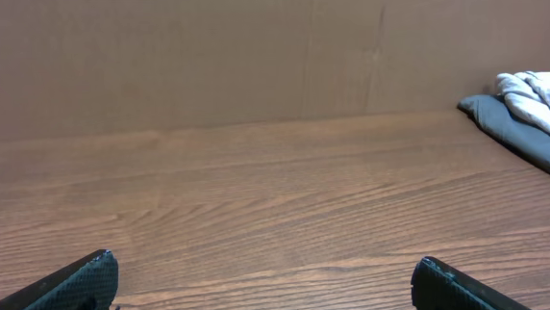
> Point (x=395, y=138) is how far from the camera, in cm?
58.6
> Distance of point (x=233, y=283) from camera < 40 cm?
Yes.
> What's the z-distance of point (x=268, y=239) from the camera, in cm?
34.8
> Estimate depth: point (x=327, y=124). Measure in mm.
633
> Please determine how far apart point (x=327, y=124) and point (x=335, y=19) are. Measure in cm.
19.4
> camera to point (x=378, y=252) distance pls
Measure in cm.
33.4
